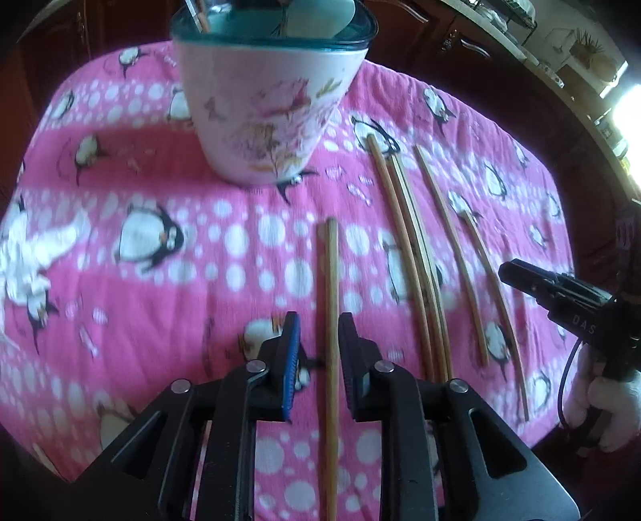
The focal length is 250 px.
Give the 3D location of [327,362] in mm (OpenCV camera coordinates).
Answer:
(6, 58, 136)

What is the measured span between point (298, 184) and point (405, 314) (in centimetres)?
12.3

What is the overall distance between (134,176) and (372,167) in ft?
0.67

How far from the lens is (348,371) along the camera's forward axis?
0.260ft

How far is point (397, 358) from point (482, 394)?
0.10 m

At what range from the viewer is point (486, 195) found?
0.25 m

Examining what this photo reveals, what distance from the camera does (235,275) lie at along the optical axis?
5.59 inches

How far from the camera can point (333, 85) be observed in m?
0.10

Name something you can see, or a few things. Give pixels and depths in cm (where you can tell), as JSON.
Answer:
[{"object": "white glove", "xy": [601, 405]}, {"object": "pink penguin-print cloth", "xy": [140, 280], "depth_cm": 12.3}, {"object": "single wooden chopstick", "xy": [331, 321]}, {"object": "floral utensil cup", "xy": [273, 120], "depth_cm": 11.3}]

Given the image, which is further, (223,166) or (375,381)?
(223,166)

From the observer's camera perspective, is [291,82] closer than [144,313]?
Yes

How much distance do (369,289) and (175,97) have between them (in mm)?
255

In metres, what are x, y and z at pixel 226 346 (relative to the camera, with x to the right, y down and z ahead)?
(-0.050, 0.047, 0.125)

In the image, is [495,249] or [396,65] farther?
[396,65]

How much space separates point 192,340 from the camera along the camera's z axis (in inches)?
4.75

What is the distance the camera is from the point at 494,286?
0.20 m

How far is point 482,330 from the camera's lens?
0.17 m

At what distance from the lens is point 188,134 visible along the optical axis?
0.17 meters
